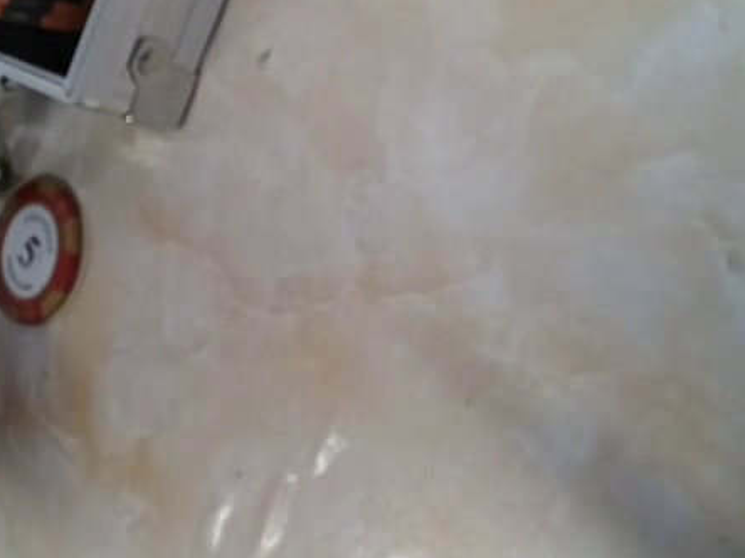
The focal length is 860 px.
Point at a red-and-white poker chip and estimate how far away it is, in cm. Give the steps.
Pixel: (36, 254)
Edges: (36, 178), (36, 323)
Apparent span = 323 - 178 = 145 px
Real span ~ 4.0 cm
Depth = focal length * real span / apparent span = 860 * 4.0 / 145 = 23.7 cm
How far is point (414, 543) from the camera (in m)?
0.151
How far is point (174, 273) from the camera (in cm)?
19.8
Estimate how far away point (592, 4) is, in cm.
14.1
